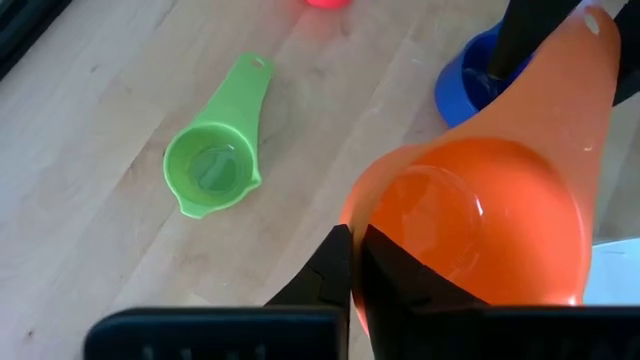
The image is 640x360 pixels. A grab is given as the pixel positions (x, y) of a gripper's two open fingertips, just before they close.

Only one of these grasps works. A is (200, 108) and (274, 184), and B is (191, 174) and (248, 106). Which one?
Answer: A

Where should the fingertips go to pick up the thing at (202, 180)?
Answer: [[163, 151], [269, 141]]

